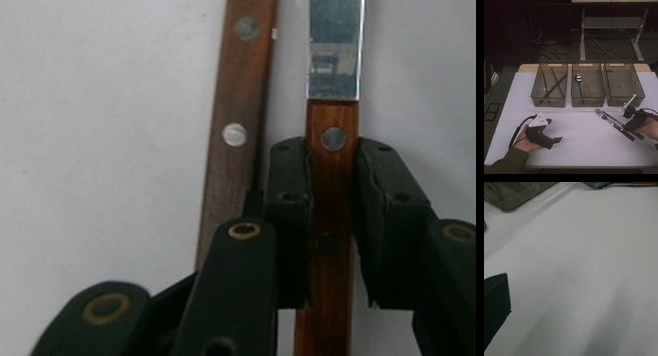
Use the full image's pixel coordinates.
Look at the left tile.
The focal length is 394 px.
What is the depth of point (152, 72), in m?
0.106
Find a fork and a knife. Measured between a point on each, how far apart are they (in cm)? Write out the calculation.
Fork: at (242, 94), depth ≈ 9.8 cm
Knife: at (332, 105), depth ≈ 8.6 cm
Offset in the image plane ≈ 2.2 cm
Depth offset = 9.8 - 8.6 = 1.2 cm
Total distance = sqrt(offset in the image plane^2 + depth offset^2) = sqrt(2.2^2 + 1.2^2) = 2.5 cm
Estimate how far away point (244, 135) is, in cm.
9.9
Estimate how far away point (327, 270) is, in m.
0.088
